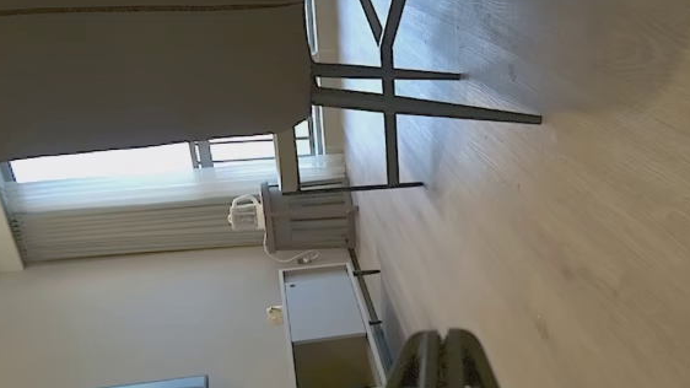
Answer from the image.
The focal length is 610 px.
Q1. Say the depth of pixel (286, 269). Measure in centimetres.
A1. 287.4 cm

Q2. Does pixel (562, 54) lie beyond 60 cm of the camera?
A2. Yep

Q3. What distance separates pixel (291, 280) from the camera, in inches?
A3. 110.7 in

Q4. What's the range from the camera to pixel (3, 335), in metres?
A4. 3.228 m

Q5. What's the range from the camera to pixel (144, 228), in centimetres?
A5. 362.2 cm

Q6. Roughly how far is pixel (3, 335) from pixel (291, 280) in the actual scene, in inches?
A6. 61.0 in

